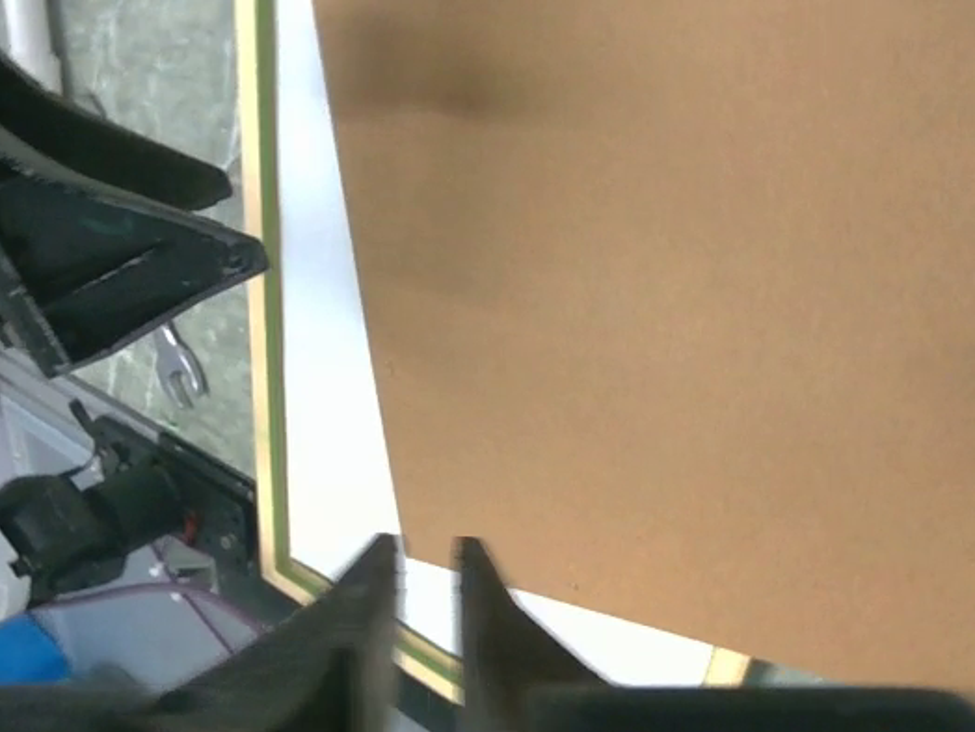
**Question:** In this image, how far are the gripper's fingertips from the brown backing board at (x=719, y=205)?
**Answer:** From the fingertips, the distance to the brown backing board comes to 213 millimeters.

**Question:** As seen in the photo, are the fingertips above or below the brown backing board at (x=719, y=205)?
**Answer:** In the photo, the fingertips are below the brown backing board at (x=719, y=205).

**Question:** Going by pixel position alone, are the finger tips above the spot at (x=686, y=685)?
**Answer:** Yes.

